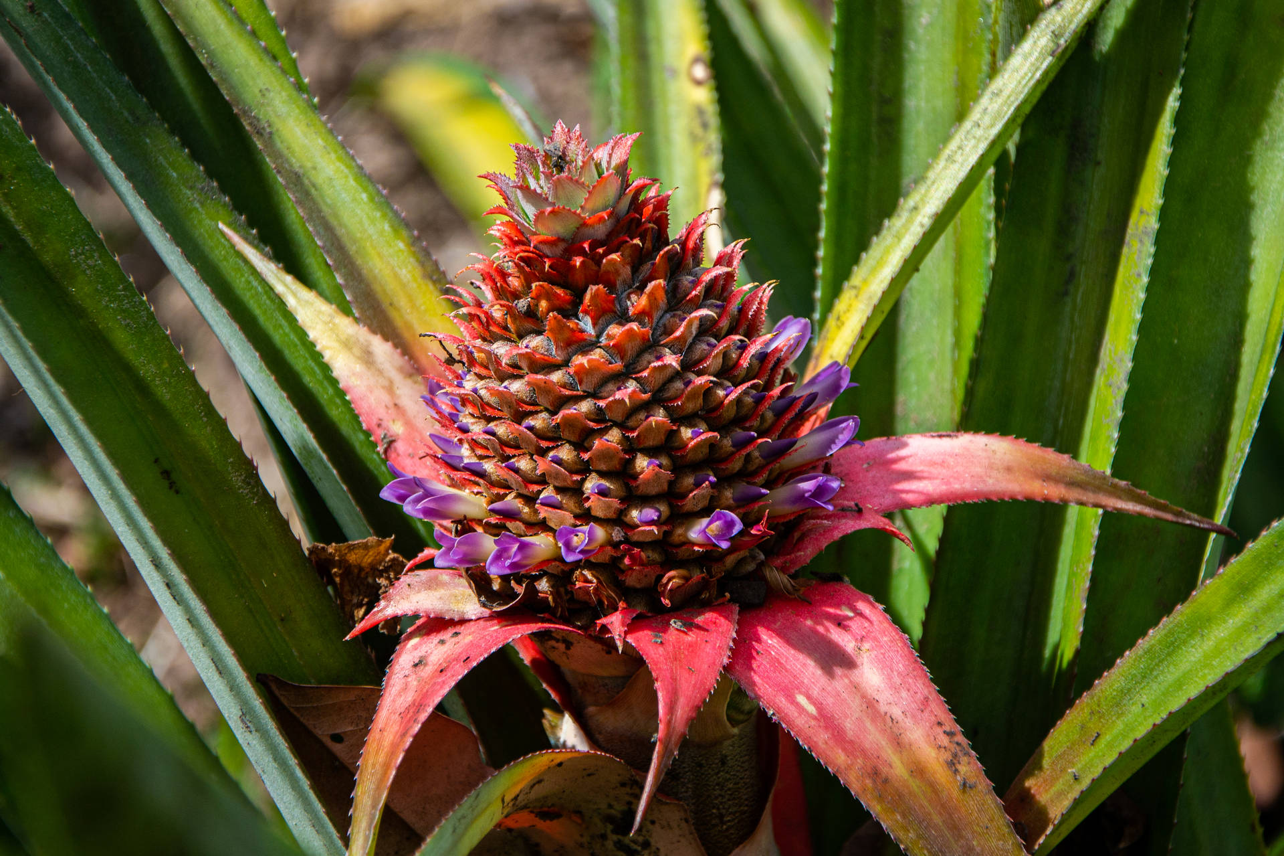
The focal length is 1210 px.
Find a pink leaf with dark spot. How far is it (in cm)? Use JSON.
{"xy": [962, 480], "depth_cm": 25.4}
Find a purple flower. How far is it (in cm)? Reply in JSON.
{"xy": [432, 499], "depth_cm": 25.1}
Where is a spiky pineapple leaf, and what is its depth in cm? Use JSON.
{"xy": [562, 811], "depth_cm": 26.3}
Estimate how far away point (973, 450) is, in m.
0.261
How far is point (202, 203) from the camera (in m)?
0.316
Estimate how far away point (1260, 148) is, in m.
0.282
